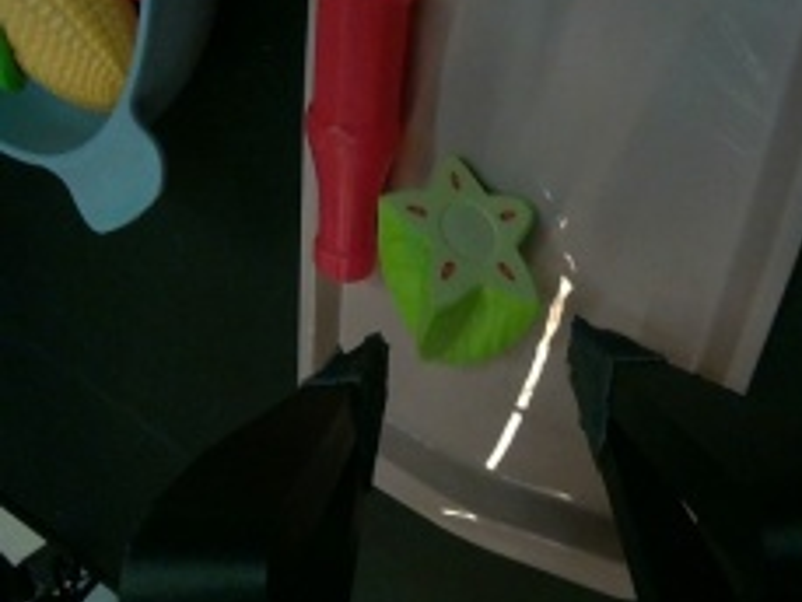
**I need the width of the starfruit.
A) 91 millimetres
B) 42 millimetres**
B

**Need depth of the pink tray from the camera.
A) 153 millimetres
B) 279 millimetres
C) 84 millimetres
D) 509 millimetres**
A

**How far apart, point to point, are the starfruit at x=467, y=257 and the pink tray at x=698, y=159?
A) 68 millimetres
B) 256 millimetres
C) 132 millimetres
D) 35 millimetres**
A

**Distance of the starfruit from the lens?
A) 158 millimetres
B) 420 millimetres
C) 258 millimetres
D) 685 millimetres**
A

